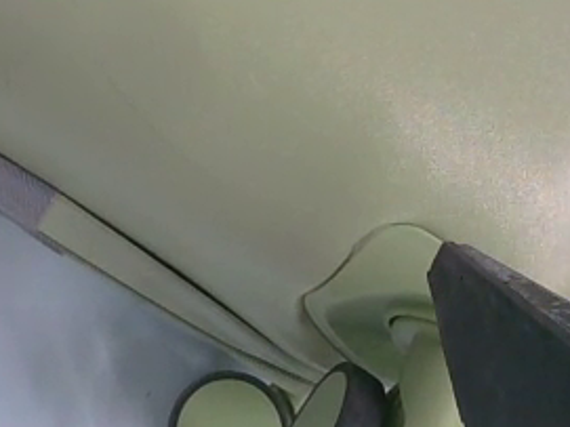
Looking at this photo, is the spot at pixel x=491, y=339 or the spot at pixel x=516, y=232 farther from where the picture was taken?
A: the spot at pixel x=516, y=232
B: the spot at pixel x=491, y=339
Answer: A
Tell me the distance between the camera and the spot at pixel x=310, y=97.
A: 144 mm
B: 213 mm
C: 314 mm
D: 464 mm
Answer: B
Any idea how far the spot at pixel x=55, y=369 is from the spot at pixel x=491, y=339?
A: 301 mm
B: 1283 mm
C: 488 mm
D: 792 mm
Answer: A
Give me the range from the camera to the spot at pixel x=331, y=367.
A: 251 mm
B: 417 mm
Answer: A
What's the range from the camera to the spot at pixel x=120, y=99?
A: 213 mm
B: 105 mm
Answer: A
